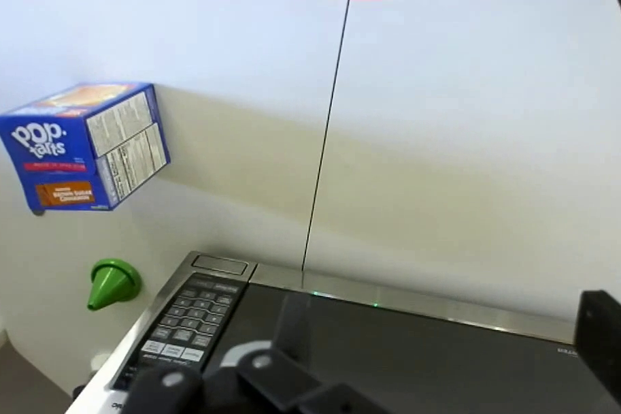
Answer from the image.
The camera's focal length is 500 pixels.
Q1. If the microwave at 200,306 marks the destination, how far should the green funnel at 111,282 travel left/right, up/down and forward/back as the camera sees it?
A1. Right 170 mm, down 17 mm, back 142 mm

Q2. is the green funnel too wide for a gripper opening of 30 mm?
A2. Yep

